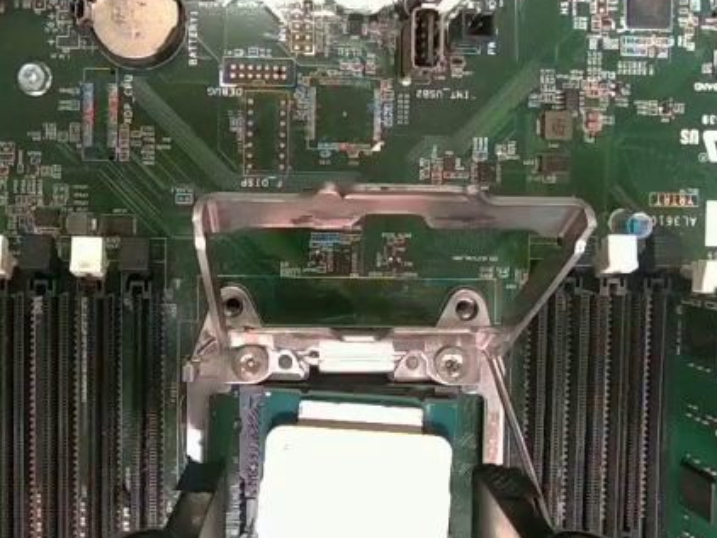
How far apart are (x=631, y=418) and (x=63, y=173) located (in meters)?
0.149

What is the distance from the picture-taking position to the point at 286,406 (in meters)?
0.157

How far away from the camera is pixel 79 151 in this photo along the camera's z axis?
0.153 meters

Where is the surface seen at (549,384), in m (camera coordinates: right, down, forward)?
(0.046, 0.028, 0.169)

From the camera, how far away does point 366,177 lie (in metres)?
0.162

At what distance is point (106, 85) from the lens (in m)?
0.153

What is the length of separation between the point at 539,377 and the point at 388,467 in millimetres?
43

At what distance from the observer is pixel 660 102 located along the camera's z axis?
0.170 metres

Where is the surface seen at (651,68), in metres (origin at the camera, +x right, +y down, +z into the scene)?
(0.073, -0.050, 0.169)

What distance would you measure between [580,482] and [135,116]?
14.0 centimetres

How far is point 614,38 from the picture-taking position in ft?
0.548

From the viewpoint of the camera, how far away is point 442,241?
16.6 centimetres

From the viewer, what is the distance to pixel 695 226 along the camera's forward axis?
0.174 meters

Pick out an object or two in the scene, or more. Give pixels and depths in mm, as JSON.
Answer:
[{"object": "cpu", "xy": [350, 511], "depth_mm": 157}]

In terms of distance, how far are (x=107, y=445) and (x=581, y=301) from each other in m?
0.118
